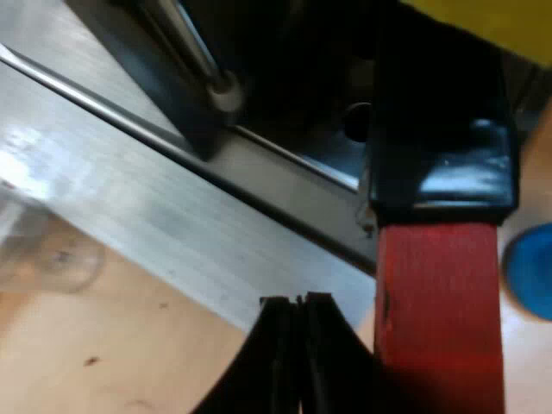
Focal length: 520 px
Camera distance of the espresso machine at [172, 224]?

24.4 centimeters

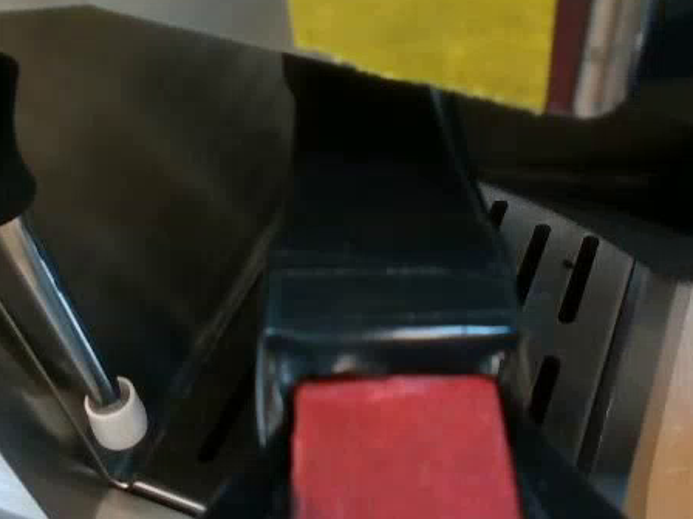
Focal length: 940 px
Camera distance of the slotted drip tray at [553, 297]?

28.1 centimeters

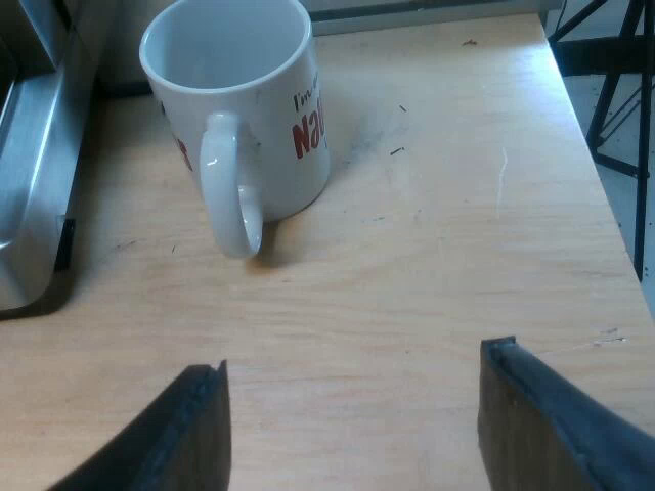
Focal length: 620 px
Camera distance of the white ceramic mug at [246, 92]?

27.2 centimeters

